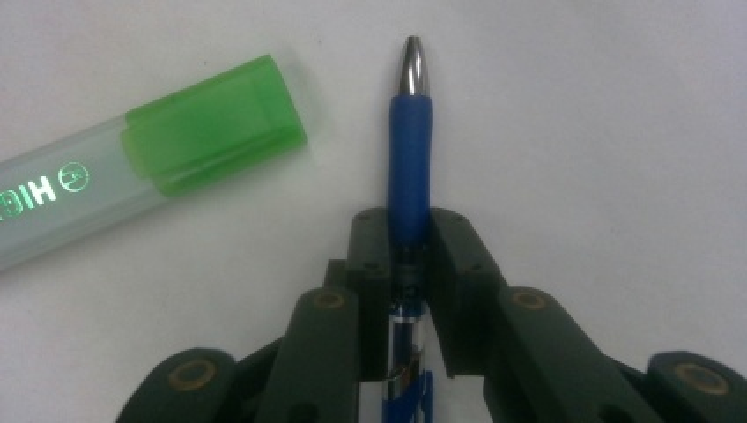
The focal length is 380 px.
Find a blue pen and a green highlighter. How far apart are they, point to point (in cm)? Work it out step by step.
Blue pen: at (407, 385), depth ≈ 8.7 cm
Green highlighter: at (182, 141), depth ≈ 9.5 cm
Difference across the image ≈ 7.9 cm
Depth difference = 9.5 − 8.7 = 0.8 cm
Straight-line distance = √(difference across the image² + depth difference²) = √(7.9² + 0.8²) = 7.9 cm
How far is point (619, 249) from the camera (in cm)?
11.5
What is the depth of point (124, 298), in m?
0.113
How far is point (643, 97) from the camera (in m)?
0.112
